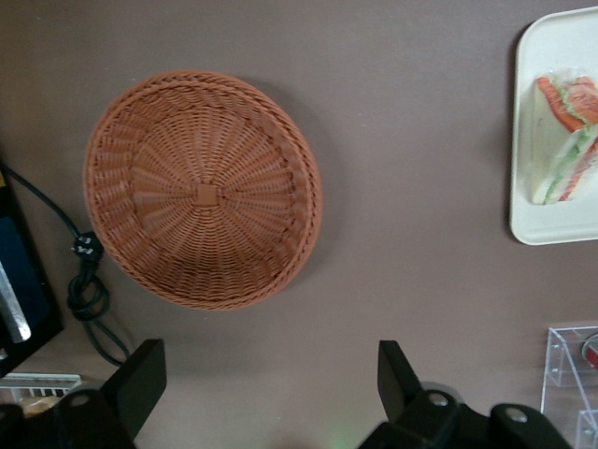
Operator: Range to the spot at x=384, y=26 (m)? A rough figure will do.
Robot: Seen from the camera, the spot at x=384, y=26 lies at a depth of 0.41 m.
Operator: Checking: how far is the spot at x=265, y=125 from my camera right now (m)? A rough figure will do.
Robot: The spot at x=265, y=125 is at a depth of 0.43 m.
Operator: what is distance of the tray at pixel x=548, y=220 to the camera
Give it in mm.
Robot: The tray at pixel x=548, y=220 sits 462 mm from the camera.
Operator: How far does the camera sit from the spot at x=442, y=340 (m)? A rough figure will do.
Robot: The depth of the spot at x=442, y=340 is 0.53 m.
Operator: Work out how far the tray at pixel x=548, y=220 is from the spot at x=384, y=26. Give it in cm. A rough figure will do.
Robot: As the crow flies, the tray at pixel x=548, y=220 to the spot at x=384, y=26 is 32 cm.
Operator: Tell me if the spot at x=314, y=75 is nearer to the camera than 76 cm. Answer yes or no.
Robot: yes
